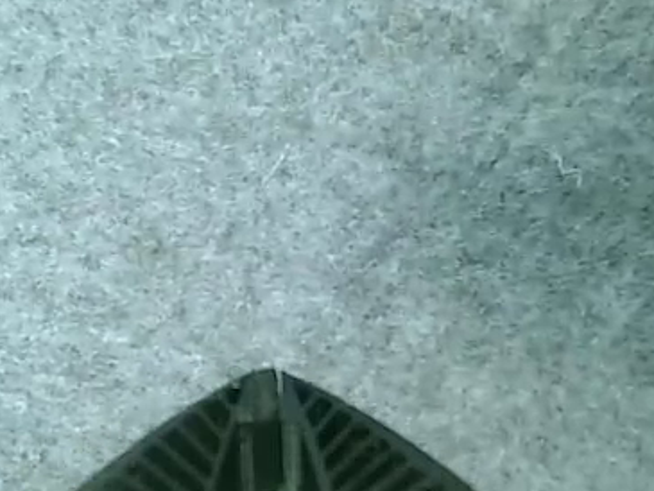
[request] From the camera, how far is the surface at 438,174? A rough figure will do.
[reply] ~0.18 m
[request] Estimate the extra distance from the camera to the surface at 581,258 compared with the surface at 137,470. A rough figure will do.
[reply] ~0.08 m
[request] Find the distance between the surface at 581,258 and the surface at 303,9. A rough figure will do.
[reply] ~0.08 m
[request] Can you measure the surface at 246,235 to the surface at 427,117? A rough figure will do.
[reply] ~0.05 m
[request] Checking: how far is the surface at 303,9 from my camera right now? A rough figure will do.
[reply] ~0.17 m
